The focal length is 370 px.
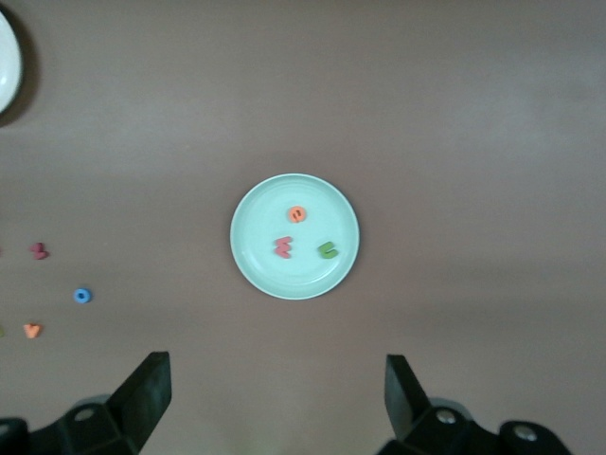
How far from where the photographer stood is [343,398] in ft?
2.06

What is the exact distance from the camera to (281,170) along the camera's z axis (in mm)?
579

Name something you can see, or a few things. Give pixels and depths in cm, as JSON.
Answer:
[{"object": "green plate", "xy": [253, 259], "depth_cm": 59.3}]

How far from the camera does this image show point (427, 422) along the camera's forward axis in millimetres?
103

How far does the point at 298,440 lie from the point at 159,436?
0.25 metres

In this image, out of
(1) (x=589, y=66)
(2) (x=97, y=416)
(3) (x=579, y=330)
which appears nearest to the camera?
(2) (x=97, y=416)

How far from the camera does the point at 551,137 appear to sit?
0.55m

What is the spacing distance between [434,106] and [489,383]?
18.25 inches

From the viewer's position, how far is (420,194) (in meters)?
0.57

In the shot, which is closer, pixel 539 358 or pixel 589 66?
pixel 589 66

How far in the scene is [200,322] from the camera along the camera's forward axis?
621 millimetres

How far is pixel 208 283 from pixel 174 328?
0.333 feet

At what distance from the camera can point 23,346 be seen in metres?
0.64

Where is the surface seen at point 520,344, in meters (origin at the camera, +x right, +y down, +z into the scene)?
(0.355, 0.191, 0.600)

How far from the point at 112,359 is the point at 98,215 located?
25.4cm

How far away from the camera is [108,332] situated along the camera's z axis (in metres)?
0.63

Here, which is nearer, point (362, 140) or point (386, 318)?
point (362, 140)

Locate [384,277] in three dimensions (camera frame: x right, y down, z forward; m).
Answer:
(0.129, 0.078, 0.595)
